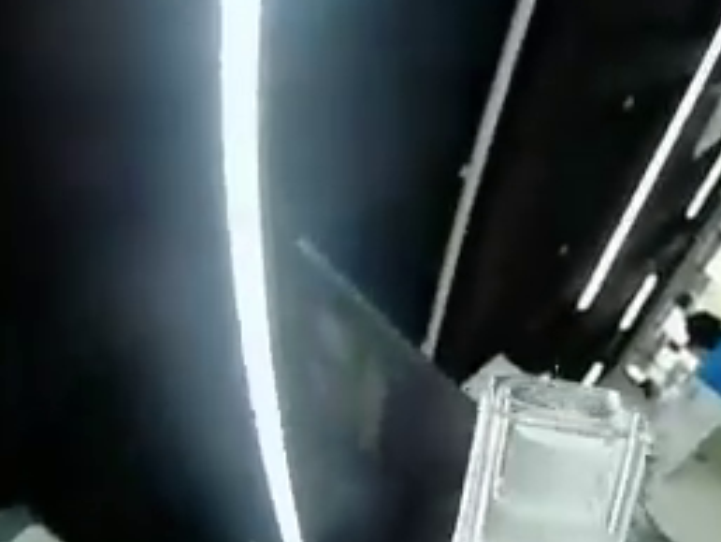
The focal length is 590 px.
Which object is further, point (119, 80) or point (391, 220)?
point (391, 220)

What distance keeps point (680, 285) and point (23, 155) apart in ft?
17.488

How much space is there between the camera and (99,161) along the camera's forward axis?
2.031 m

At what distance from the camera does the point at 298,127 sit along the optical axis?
8.545ft

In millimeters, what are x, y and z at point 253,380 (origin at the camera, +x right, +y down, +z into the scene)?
(-516, 499, 2773)

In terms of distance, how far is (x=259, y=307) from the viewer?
247.0 centimetres

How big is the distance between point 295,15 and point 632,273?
14.601 ft

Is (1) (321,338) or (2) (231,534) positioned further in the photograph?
(2) (231,534)

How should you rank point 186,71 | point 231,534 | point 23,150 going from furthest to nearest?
point 231,534, point 186,71, point 23,150

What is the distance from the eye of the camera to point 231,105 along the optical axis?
1752mm

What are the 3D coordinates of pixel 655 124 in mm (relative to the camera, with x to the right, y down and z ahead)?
(2444, -1370, 4608)

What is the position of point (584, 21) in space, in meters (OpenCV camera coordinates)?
(1.248, -1.583, 3.224)

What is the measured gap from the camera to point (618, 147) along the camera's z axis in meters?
4.485

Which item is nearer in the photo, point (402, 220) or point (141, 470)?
point (141, 470)

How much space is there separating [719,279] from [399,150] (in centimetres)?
360.4

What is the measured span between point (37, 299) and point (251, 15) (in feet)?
4.361

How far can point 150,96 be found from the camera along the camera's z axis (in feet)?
6.653

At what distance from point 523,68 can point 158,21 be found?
209.7cm

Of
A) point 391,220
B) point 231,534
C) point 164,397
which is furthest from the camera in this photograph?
point 231,534

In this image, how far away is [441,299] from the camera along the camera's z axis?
4261mm

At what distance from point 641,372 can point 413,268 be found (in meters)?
2.804

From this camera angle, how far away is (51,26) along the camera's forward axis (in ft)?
5.345

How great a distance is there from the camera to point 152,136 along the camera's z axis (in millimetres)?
2125
